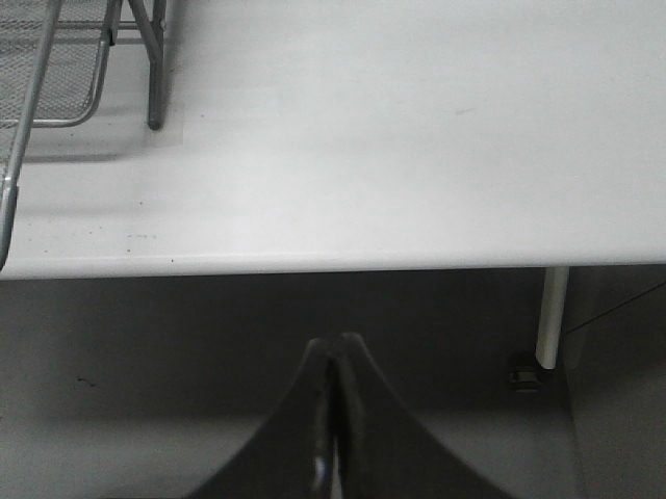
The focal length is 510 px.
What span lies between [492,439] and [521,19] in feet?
2.55

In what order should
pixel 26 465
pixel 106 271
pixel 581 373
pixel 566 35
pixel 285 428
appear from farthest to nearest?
1. pixel 26 465
2. pixel 581 373
3. pixel 566 35
4. pixel 106 271
5. pixel 285 428

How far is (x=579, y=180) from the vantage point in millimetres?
385

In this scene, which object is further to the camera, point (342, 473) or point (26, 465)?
point (26, 465)

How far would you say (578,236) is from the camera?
0.37m

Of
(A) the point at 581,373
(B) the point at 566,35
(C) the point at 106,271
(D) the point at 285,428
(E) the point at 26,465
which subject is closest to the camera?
(D) the point at 285,428

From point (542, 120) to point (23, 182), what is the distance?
401 mm

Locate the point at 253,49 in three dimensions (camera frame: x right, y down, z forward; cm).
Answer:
(-6.5, -16.0, 43.7)

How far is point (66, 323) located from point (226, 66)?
0.84 metres

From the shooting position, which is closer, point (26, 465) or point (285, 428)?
point (285, 428)

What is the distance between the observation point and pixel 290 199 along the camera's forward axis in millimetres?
381

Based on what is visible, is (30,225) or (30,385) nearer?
(30,225)

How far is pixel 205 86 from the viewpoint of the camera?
0.42 m

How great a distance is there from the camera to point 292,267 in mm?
365

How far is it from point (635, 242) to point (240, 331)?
806 millimetres

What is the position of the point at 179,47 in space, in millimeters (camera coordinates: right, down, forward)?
(-127, -161, 437)

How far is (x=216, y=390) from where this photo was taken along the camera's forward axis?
1013 mm

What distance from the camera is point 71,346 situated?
1.05m

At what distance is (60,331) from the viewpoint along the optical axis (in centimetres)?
105.9

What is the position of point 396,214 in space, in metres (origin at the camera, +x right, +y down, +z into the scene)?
(0.049, -0.017, 0.376)

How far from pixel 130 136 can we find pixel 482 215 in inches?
10.86

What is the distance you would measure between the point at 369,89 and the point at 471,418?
766mm

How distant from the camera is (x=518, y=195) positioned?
0.38 metres
